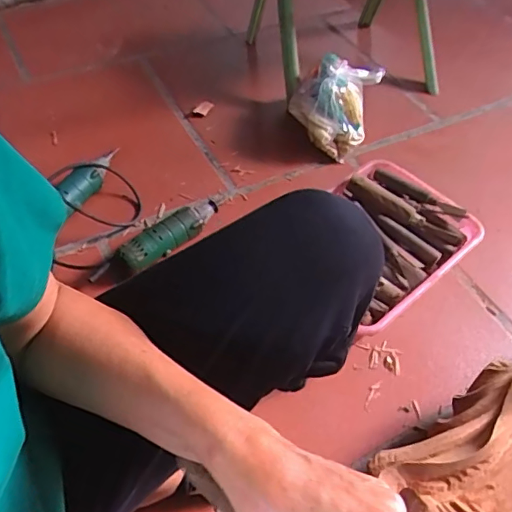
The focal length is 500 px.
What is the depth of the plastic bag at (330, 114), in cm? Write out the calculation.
Opposite edges: (346, 60), (318, 149)
True size ≈ 18.4 cm
Size in pixels = √((346 - 318)² + (149 - 60)²) = 93 px
Depth = focal length × true size / size in pixels = 500 × 18.4 / 93 = 98.9 cm
